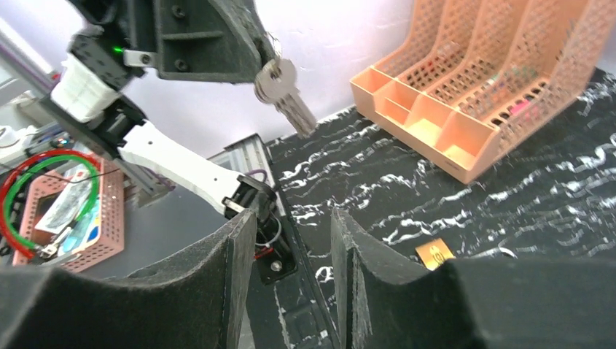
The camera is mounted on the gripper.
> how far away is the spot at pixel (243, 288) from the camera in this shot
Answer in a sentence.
I'd estimate 120mm.
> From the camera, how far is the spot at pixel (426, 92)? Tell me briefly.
Looks like 694mm.
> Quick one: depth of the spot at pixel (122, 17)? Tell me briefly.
Around 265mm.
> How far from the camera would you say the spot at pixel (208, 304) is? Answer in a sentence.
The depth is 78mm.
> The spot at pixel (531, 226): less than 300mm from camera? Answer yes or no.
No
